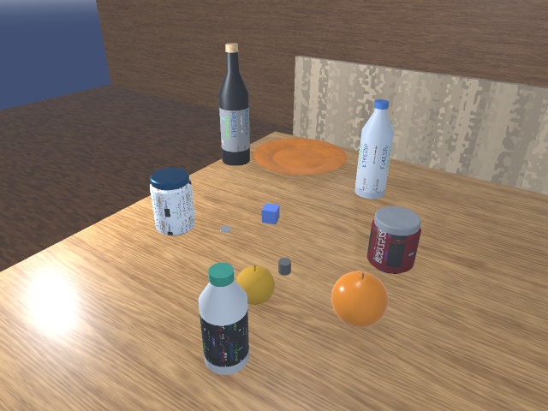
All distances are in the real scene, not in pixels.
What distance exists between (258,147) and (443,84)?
53.6cm

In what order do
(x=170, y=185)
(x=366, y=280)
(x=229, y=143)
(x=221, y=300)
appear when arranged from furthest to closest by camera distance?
1. (x=229, y=143)
2. (x=170, y=185)
3. (x=366, y=280)
4. (x=221, y=300)

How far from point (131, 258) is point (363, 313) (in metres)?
0.43

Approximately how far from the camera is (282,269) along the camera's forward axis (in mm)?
717

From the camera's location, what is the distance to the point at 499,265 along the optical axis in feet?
2.46

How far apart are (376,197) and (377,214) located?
25.3 cm

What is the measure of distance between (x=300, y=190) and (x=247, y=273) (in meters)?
0.40

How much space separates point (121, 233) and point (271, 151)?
0.50 metres

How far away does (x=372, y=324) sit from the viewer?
593 millimetres

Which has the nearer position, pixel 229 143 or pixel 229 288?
pixel 229 288

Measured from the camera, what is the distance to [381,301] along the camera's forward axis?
0.58 metres

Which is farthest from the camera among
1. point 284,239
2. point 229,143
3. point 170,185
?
point 229,143

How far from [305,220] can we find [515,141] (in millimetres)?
640

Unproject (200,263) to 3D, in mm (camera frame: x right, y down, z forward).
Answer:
(-131, 104, 750)

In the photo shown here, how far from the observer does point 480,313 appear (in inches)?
25.46

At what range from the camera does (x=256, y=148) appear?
1.22 metres

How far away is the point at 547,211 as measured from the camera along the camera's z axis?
0.92m

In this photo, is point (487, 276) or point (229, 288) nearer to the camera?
point (229, 288)

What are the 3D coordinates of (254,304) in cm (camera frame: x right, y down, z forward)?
(-3.0, 15.2, 64.4)

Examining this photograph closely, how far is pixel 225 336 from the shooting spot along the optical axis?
512mm

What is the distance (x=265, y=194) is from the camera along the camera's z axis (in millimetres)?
977

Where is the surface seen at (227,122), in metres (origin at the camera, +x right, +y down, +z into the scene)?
(-0.118, -0.211, 1.060)

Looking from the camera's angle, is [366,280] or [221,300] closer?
[221,300]
